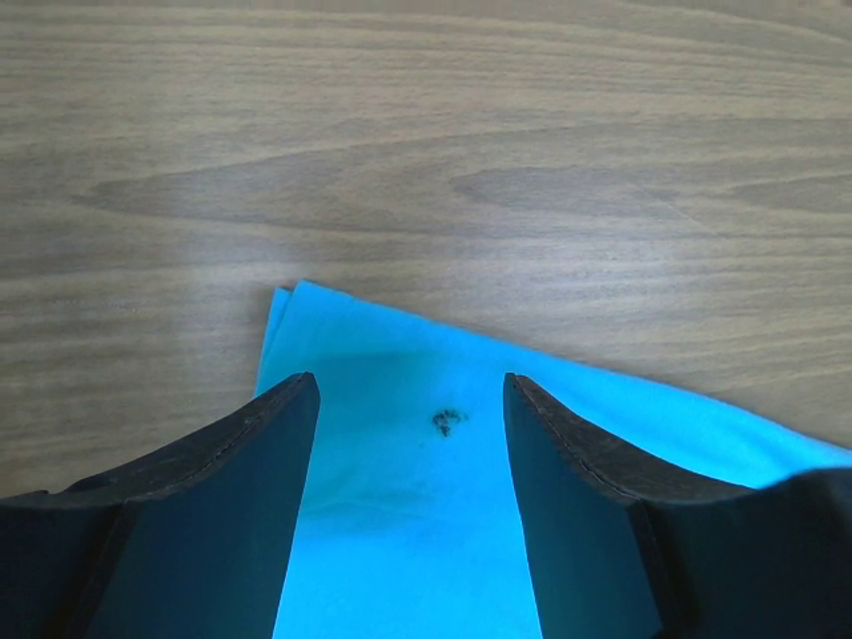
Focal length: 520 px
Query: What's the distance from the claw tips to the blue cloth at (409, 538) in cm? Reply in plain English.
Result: Close to 7.9cm.
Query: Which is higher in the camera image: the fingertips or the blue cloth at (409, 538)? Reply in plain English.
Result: In the camera image, the fingertips appear higher than the blue cloth at (409, 538).
